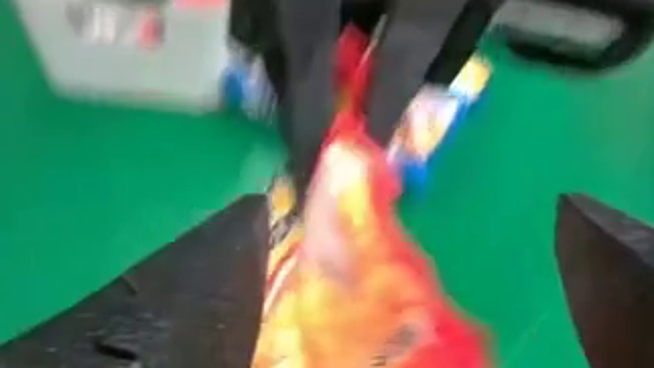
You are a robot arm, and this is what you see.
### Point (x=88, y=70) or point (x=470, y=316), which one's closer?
point (x=470, y=316)

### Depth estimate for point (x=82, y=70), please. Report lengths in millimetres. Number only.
394

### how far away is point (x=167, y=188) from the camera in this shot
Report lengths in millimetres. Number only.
369

